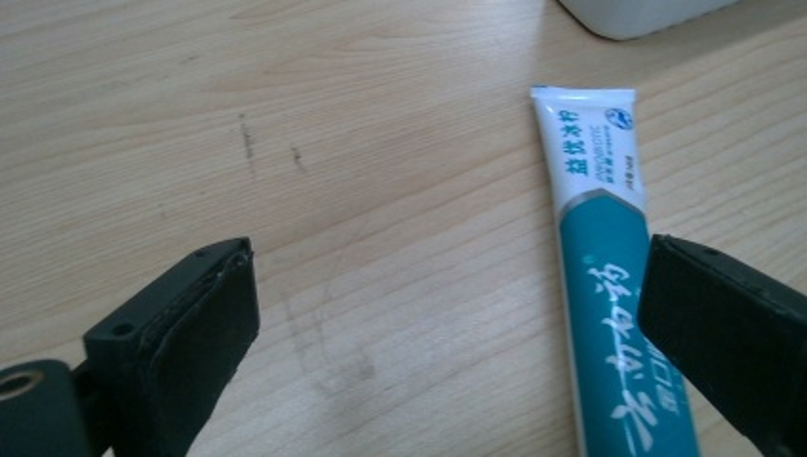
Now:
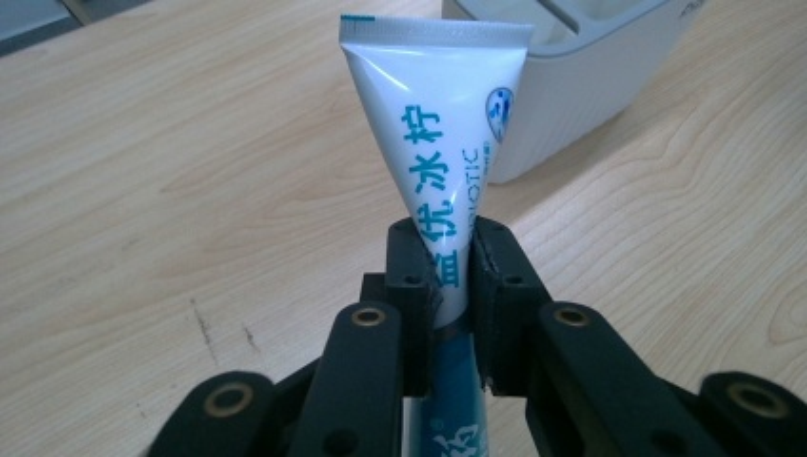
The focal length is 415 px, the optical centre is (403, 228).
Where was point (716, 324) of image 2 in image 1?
out of view
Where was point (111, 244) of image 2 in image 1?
[170, 57]
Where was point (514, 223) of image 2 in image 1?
[640, 83]
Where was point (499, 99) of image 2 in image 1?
moved
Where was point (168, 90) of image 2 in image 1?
out of view
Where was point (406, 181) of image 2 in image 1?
moved
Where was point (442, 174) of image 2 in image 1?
moved
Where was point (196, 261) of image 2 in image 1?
[254, 81]
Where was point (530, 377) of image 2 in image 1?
on the gripper
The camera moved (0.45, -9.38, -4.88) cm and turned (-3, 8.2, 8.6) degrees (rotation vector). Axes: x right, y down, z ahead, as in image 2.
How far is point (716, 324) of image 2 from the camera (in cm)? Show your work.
Match in image 1: out of view, so can't triangulate
Depth by eye ≈ 23.4 cm
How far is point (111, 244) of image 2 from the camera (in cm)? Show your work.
Match in image 1: (170, 57)
Lens distortion: small
Corrected for the turn = (170, 57) rotated by (3, -8.2, -8.6) degrees = (49, 58)
Disparity in y = 58 - 244 = -186 px
Pixels from centre = 58 - 228 = -170 px
Depth = (focal length * move down - pixels from centre * move ahead) / disparity = (415 * (-9.38) - (-170) * (-4.88)) / (-186) = (-3892.7 - 829.6) / (-186) = -4722.3 / (-186) = 25.4 cm
